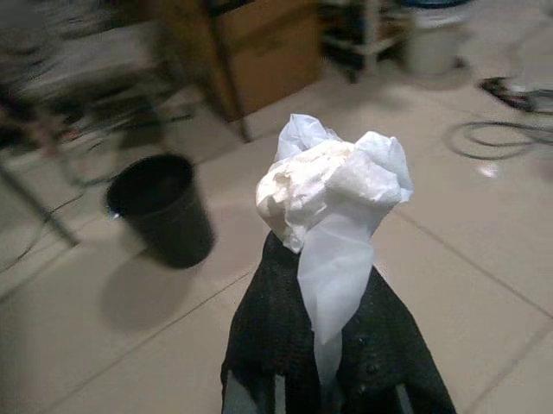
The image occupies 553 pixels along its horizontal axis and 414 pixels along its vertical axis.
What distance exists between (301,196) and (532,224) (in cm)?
107.2

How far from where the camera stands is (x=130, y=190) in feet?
3.168

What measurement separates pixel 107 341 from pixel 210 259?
12.92 inches

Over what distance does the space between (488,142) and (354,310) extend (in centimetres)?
126.7

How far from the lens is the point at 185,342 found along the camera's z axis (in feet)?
2.811

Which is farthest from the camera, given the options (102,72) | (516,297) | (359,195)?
(102,72)

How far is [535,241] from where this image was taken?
882 millimetres

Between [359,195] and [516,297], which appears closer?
[359,195]

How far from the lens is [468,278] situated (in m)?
0.851

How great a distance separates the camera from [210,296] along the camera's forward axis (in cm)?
92.4

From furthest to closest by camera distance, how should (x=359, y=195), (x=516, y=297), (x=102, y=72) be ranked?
(x=102, y=72), (x=516, y=297), (x=359, y=195)

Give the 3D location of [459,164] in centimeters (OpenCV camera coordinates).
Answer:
(56.3, -13.1, 107.6)

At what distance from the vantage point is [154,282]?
979 millimetres

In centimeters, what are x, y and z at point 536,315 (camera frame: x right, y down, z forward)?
(58.3, 24.4, 78.0)

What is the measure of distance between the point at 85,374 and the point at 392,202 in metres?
1.005

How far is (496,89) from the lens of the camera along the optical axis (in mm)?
1275

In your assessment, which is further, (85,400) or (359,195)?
(85,400)

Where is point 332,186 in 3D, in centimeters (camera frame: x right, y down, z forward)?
(1.0, -0.4, 6.7)

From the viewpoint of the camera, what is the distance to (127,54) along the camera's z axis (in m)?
1.052

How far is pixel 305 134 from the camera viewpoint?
0.083 meters

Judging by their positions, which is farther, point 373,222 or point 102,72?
point 102,72

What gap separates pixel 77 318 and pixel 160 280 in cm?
23.7

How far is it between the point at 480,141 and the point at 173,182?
978mm
